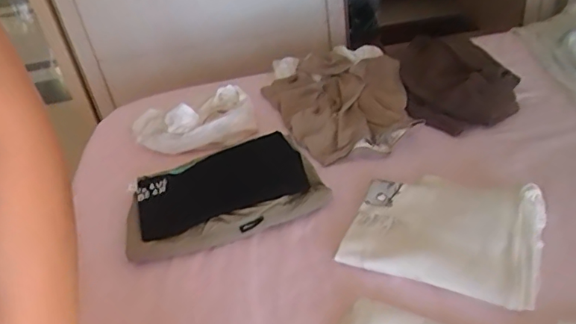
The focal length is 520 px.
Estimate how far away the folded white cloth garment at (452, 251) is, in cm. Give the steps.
Edges: (344, 236), (538, 289)
Physical size ≈ 26.4 cm
Size in the image = √((538 - 344)² + (289 - 236)²) = 201 px
Distance from the camera = focal length × physical size / size in the image = 520 × 26.4 / 201 = 68.3 cm
